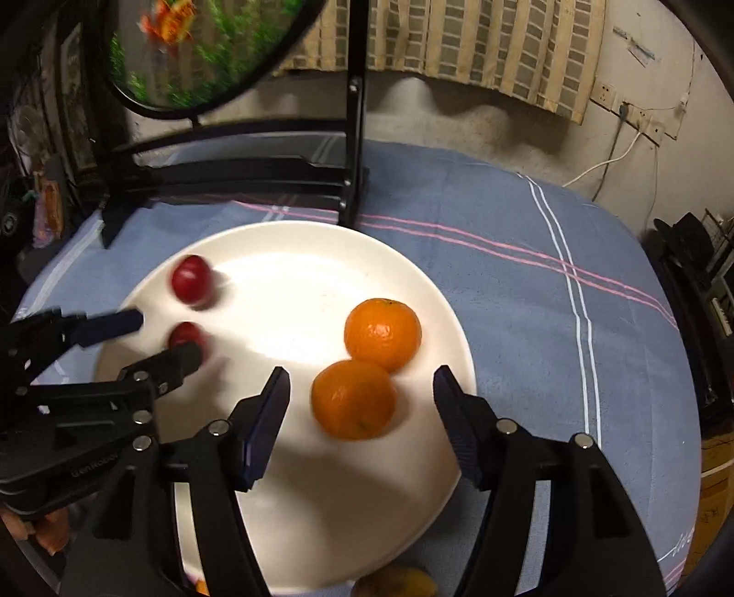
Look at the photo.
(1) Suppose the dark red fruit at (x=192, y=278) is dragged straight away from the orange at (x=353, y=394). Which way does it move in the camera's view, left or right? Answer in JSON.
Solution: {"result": "left"}
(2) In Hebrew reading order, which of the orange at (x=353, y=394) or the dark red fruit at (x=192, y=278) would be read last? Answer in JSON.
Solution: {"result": "the dark red fruit"}
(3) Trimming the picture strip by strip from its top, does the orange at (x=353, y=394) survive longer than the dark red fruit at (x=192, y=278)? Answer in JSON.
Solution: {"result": "yes"}
